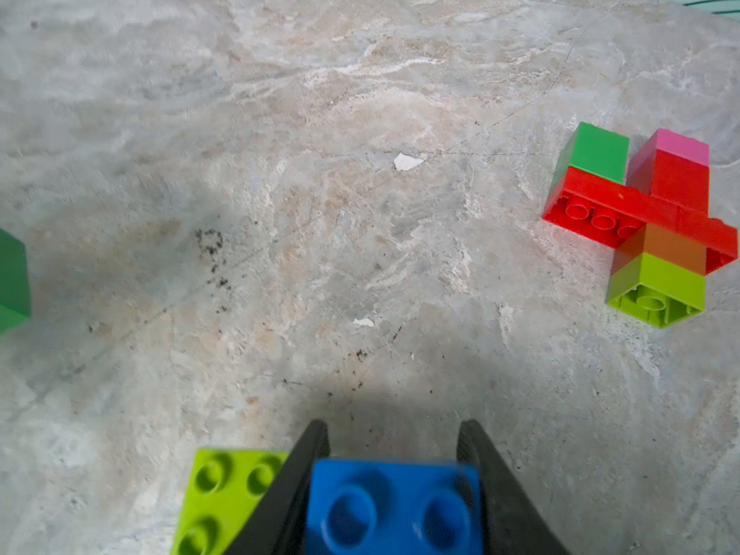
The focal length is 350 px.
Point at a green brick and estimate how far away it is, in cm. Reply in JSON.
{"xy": [658, 292], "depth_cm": 19.0}
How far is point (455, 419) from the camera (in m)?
0.18
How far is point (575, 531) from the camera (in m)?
0.16
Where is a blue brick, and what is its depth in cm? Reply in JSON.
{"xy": [381, 508], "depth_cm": 6.5}
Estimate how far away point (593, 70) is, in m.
0.32
